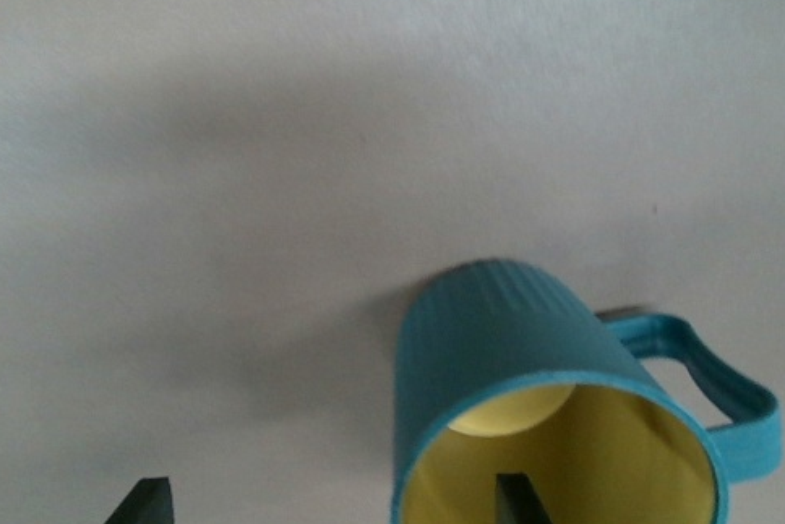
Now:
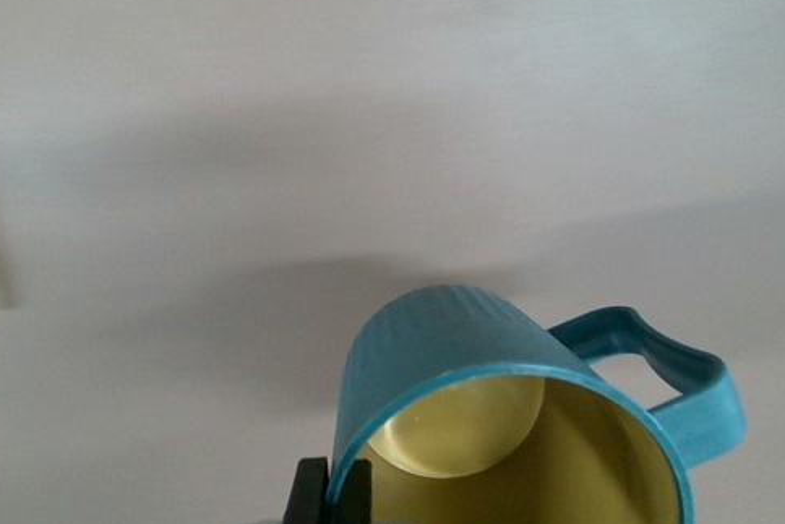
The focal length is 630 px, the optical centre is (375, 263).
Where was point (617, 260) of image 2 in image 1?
[333, 306]
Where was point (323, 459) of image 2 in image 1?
on the gripper
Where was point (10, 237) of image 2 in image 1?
out of view
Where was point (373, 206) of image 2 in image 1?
[3, 256]
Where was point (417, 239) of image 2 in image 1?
[69, 294]
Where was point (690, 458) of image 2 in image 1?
moved
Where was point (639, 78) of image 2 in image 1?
[320, 60]
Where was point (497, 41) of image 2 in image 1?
[114, 21]
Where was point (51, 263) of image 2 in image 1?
out of view
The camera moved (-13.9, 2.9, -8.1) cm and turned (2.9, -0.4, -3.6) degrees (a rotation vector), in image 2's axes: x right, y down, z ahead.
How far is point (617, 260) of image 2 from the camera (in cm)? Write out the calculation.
Match in image 1: (333, 306)
Lens distortion: small
With the camera's turn undone = (333, 306) rotated by (-2.9, 0.4, 3.6) degrees = (334, 336)
Parallax in x = 334 - 617 = -283 px
Pixels from centre = 334 - 375 = -41 px
Depth = (focal length * move right - pixels from centre * move ahead) / parallax = (630 * (-13.9) - (-41) * (-8.1)) / (-283) = (-8757 - 332.1) / (-283) = -9089.1 / (-283) = 32.1 cm
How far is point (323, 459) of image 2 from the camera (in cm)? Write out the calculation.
Match in image 1: it moves with the camera, so can't triangulate
Estimated depth ~ 15.8 cm
